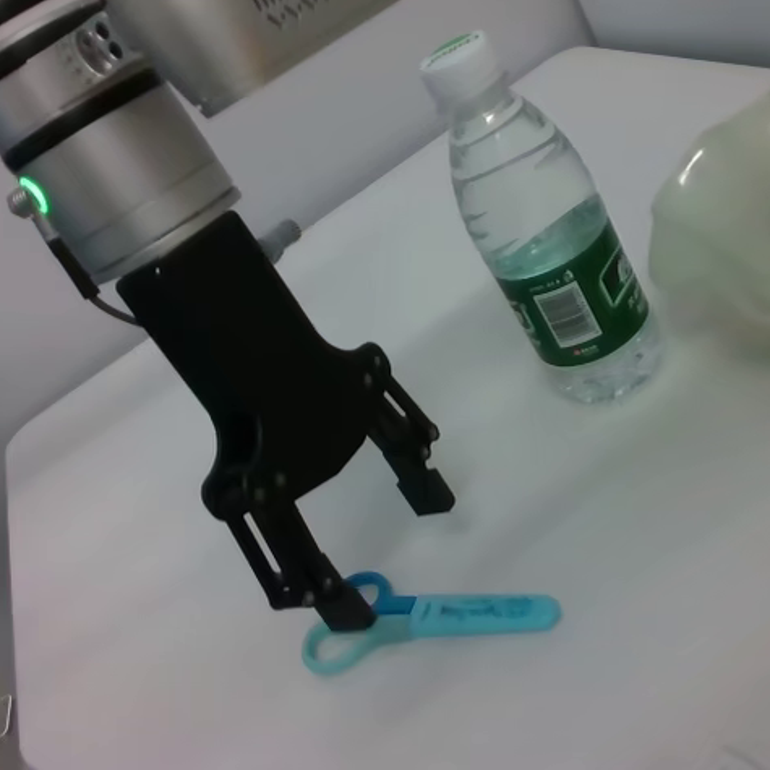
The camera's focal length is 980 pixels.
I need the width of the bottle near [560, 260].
About 5.8 cm across.
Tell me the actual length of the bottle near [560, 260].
About 17.9 cm.
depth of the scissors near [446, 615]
The depth is 40.5 cm.
